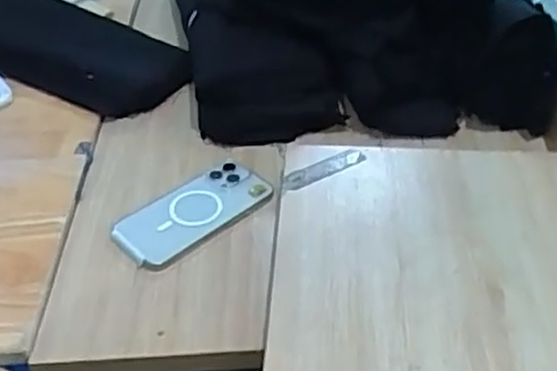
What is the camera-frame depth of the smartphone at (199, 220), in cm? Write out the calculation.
Edge pixels: (125, 253), (253, 172)
Actual size across the line of sight ≈ 15.9 cm
Size in the image = sqrt((253 - 125)^2 + (253 - 172)^2) = 151 px
Focal length ≈ 670 px
Depth = focal length * actual size / size in the image = 670 * 15.9 / 151 = 70.5 cm
